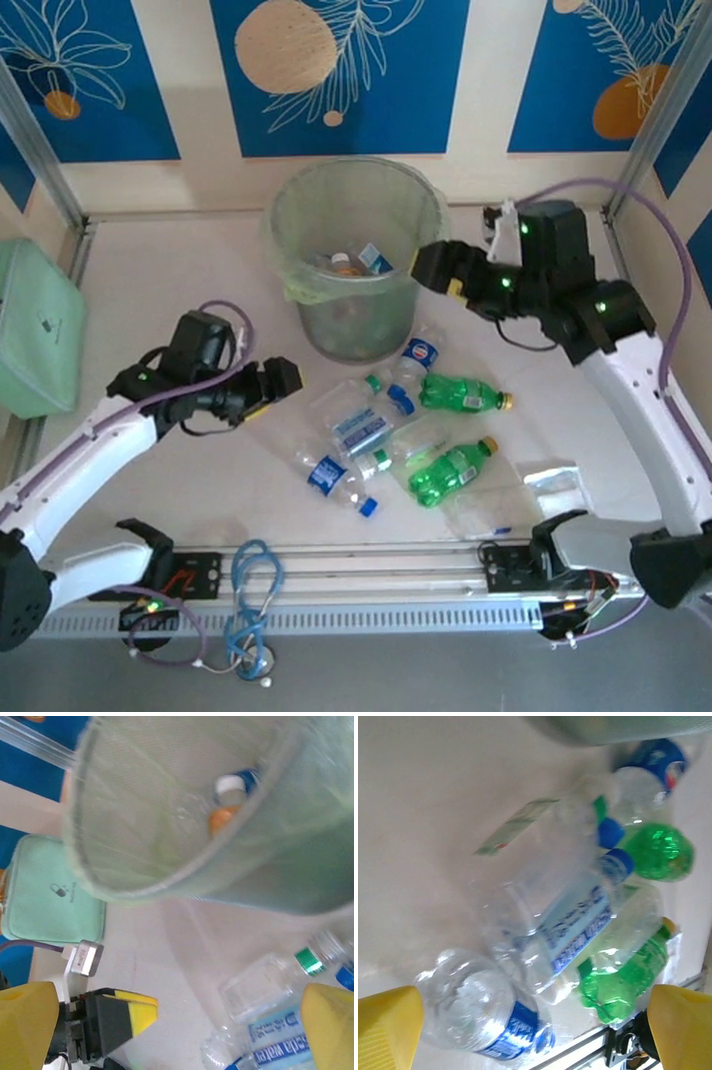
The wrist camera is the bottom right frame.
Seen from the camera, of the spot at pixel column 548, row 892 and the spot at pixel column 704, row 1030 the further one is the spot at pixel column 548, row 892.
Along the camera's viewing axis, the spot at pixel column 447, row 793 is 19.3 centimeters out.
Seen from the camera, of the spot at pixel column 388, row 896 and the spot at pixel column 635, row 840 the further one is the spot at pixel column 635, row 840.
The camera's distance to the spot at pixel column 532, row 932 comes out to 19.0 centimeters.
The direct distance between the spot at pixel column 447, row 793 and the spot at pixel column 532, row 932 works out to 10.9 centimeters.
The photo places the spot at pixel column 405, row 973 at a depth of 19.9 centimeters.
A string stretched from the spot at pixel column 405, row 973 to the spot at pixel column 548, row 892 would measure 11.4 centimeters.
